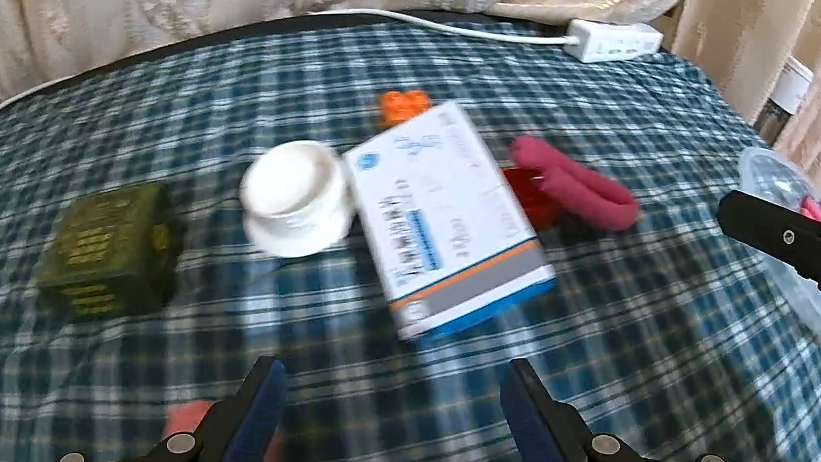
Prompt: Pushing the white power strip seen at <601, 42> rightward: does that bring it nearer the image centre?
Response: no

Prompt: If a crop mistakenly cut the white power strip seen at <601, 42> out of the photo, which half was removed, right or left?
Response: right

